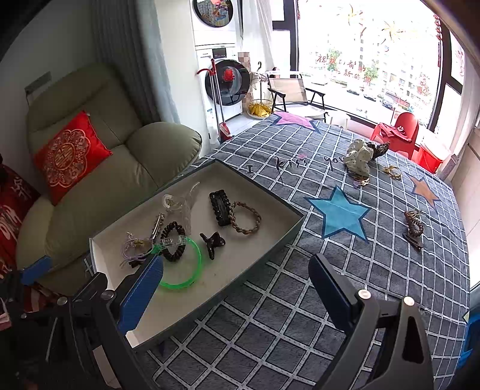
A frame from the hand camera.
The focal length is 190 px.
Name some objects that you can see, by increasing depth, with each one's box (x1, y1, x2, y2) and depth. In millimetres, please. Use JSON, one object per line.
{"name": "green ring", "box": [159, 237, 202, 290], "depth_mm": 222}
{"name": "black coiled hair tie", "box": [160, 221, 186, 262], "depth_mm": 243}
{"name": "black hair claw clip", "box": [200, 232, 226, 260], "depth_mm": 248}
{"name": "shallow gray box", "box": [90, 160, 305, 349], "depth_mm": 274}
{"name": "brown braided hair tie", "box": [228, 202, 262, 235], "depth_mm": 275}
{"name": "blue star", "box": [304, 186, 370, 242], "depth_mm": 284}

